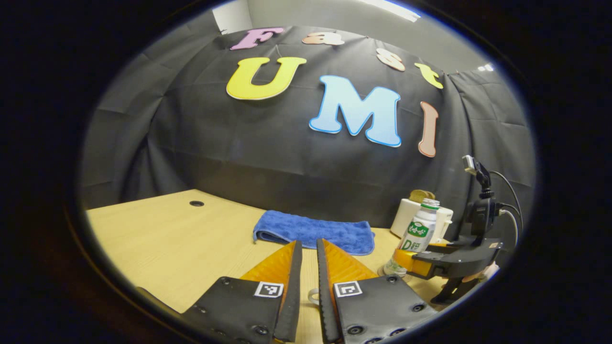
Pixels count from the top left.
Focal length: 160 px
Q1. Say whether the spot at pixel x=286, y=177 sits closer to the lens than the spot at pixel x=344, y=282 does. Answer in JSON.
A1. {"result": false}

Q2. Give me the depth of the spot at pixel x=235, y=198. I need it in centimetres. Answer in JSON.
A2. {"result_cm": 59.0}

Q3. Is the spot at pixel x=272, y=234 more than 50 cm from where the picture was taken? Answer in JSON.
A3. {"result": false}

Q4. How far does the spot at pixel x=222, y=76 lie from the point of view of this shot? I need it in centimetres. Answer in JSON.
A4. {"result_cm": 49.8}

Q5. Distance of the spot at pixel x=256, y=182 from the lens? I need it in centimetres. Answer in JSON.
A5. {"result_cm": 57.8}

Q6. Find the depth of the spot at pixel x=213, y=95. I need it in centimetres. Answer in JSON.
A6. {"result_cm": 50.6}

